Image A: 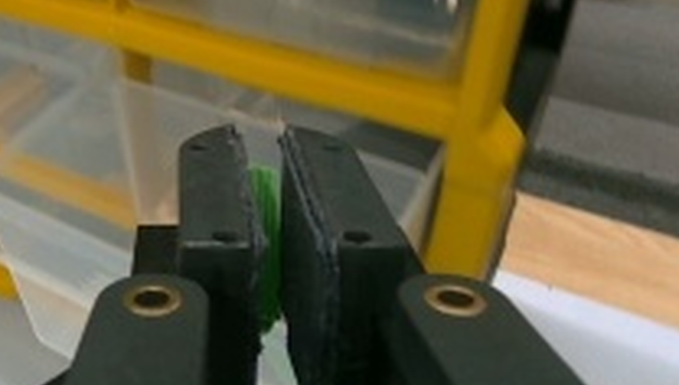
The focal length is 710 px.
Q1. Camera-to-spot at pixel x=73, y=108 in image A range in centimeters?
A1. 22.4 centimetres

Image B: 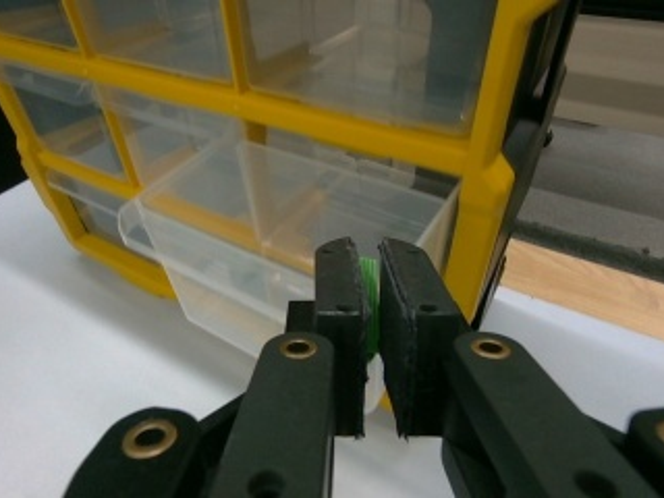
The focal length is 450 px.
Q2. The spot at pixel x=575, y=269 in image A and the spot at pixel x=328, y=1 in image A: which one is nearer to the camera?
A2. The spot at pixel x=328, y=1 in image A

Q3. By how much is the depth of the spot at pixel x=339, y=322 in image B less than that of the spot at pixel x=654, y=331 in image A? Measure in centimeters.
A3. 34.6 centimetres

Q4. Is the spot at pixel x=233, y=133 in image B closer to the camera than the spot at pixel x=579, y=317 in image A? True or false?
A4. True

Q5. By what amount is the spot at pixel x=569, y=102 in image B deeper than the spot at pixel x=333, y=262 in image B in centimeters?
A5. 116.3 centimetres

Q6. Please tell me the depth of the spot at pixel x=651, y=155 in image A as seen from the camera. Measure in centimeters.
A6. 160.1 centimetres

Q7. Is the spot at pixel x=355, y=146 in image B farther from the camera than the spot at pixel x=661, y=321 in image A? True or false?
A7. False

